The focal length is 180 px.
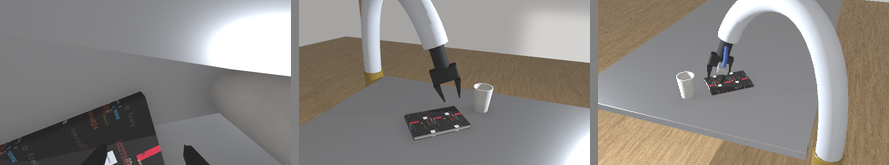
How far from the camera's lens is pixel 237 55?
6.82 inches

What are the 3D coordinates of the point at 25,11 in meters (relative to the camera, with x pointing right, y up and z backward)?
(-0.074, 0.044, -0.110)

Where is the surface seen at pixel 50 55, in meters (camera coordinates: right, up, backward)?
(-0.065, 0.018, -0.121)

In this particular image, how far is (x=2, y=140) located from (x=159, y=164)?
125 millimetres

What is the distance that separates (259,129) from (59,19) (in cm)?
15.3

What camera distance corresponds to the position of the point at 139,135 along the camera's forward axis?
147 millimetres

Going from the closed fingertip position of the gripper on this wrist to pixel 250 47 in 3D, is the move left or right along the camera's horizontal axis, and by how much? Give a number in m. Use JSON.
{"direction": "right", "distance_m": 0.104}

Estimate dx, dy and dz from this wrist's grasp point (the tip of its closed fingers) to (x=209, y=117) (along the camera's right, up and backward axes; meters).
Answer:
(0.066, 0.005, -0.075)

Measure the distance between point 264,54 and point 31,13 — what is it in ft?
0.689

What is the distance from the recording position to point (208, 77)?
6.66 inches

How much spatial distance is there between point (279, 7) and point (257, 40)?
38 millimetres

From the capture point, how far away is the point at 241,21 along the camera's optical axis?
0.537ft

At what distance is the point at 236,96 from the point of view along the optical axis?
0.461ft

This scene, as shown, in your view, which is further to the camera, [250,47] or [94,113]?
[250,47]

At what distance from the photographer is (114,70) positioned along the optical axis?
0.138 metres

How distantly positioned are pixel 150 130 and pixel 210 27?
10.3cm

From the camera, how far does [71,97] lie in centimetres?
13.3

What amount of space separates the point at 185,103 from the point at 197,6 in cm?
8.5

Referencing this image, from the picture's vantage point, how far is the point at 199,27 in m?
0.151

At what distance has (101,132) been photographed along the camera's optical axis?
135 millimetres

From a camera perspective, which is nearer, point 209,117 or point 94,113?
point 94,113

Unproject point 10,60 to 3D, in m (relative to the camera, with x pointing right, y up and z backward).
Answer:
(-0.088, 0.014, -0.114)

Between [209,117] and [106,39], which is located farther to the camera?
[209,117]

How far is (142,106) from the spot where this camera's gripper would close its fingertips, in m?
0.039
